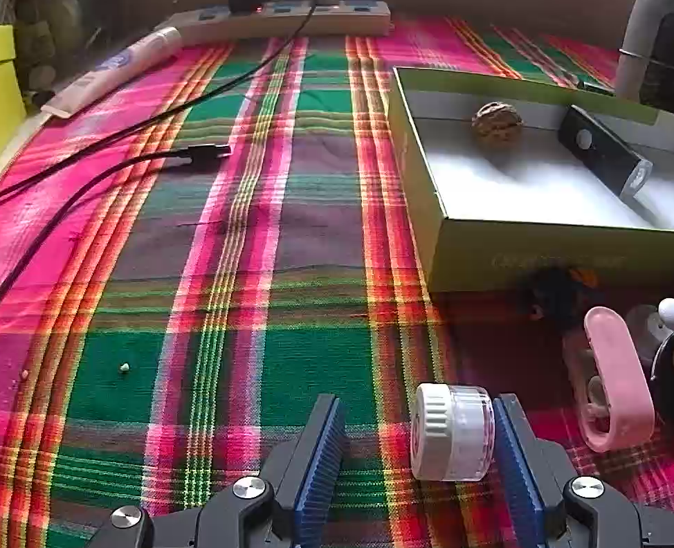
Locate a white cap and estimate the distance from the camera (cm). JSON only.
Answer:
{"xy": [451, 432], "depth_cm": 10.2}

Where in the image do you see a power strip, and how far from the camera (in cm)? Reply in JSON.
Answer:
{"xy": [278, 17], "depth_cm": 37.9}

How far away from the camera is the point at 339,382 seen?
13.5cm

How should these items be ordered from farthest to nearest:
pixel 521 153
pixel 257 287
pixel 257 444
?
pixel 521 153
pixel 257 287
pixel 257 444

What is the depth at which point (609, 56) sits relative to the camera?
462 mm

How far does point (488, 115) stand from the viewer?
0.698ft

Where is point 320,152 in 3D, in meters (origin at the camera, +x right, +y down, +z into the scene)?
(-0.010, -0.066, 0.227)

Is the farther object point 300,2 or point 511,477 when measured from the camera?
point 300,2

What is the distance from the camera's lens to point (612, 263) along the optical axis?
5.72 inches

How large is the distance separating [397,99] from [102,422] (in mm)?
200

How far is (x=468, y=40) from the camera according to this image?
1.336ft

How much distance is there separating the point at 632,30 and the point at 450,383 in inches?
13.15

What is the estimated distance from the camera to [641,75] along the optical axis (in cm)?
25.7

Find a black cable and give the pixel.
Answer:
(89, 150)

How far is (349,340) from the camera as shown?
146 mm

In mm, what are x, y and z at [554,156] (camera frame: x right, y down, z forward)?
(130, -75, 230)

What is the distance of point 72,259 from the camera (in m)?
0.177

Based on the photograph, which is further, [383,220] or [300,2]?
[300,2]

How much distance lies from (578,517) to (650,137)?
30.7 cm

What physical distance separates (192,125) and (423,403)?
0.229m
